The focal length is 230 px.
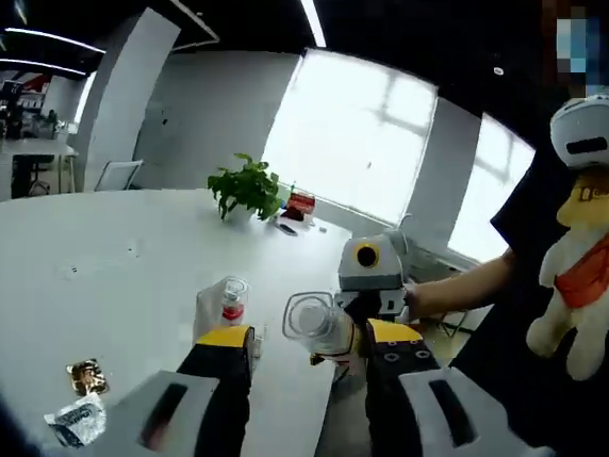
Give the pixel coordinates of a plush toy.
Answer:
(586, 275)

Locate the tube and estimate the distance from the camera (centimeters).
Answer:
[209, 309], 24.7 centimeters

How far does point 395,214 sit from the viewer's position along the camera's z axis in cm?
249.3

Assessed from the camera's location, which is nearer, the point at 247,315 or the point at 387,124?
the point at 247,315

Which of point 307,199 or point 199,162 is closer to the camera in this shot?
point 307,199

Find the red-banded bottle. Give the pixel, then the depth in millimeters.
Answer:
[234, 300], 303 millimeters

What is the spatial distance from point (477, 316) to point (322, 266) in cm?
278.5

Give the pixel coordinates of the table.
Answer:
(85, 254)

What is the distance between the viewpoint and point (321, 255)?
1.13 m

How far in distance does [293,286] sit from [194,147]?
9.223 feet

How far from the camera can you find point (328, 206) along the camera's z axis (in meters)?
2.60

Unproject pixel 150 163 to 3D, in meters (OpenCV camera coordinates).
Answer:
(-2.453, -1.014, 2.874)

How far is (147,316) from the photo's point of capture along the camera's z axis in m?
0.34

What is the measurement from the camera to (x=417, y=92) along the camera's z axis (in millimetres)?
2149

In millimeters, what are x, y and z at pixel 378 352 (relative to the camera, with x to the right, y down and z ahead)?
(30, 51, 79)

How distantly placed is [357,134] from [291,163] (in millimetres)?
859

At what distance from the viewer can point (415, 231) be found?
2380mm

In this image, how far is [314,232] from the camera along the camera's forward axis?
154.4cm

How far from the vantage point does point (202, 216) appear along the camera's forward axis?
40.91 inches

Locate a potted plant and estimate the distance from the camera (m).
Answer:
(246,188), 1.024 m

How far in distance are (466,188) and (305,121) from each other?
2.13 meters

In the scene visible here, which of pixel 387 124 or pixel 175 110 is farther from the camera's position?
pixel 175 110
